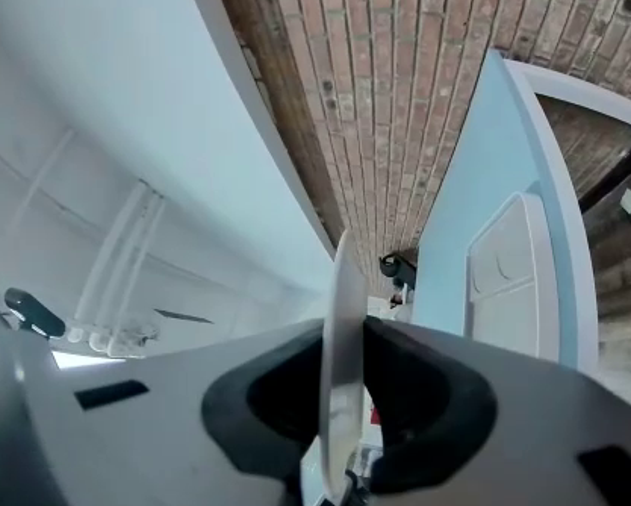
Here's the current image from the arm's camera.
Query: Straight-line distance, point (383, 143) to point (506, 149)? Answer in cm. No need to be exact.
Result: About 52 cm
Query: Straight-line distance, point (427, 64) to point (194, 238)? Answer in cm. No need to be exact.
Result: About 277 cm
Query: Straight-line distance, point (310, 159) to point (214, 241)? Answer in cm. No need to be exact.
Result: About 228 cm
Query: Point (427, 64) vs point (214, 241), which is nearer the lens?
Result: Point (427, 64)
Query: Next: point (310, 159) or point (506, 149), which is closer to the camera?
Result: Point (506, 149)
Query: Who's closer to the camera, point (383, 143) or point (194, 238)?
Result: Point (383, 143)
Query: Camera-to-point (147, 179) range? Answer in cm. No need to be exact.
Result: About 153 cm
